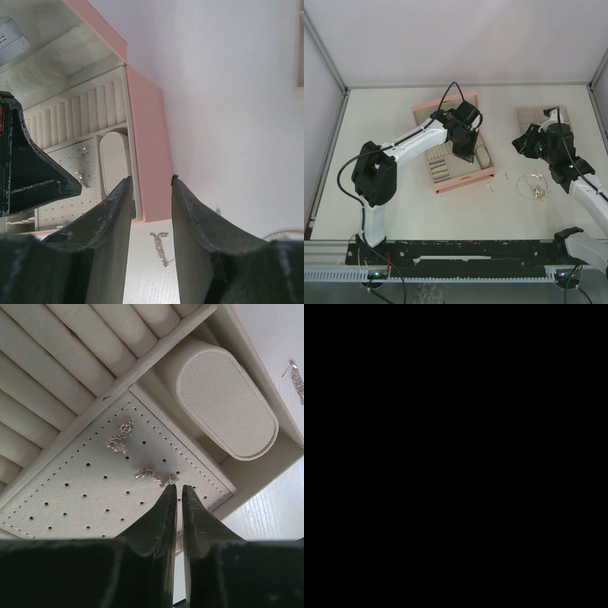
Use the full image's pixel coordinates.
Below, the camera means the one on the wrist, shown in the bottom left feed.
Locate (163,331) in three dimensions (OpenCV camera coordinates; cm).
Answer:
(0.6, -5.6, 12.3)

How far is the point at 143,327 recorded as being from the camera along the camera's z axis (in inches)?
4.80

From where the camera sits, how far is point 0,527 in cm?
15.3

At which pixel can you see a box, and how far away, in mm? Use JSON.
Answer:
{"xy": [38, 392], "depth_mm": 129}

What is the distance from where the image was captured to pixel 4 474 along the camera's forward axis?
14.5cm

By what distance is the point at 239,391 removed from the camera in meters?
0.13

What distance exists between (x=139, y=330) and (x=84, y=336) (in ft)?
0.08

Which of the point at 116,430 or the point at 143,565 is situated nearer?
the point at 143,565

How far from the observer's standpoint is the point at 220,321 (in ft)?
0.38

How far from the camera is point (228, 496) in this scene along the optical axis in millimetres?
173

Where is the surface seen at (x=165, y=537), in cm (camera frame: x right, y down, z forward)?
(0.4, 2.4, 7.9)

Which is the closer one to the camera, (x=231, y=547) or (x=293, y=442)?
(x=231, y=547)

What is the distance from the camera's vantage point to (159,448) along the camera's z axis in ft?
0.48

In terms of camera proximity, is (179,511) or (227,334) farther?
(179,511)

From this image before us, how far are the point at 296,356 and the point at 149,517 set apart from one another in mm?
198

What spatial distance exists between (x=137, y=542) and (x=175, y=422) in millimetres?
80

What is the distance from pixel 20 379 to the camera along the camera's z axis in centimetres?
12.4

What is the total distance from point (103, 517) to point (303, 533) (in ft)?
0.99
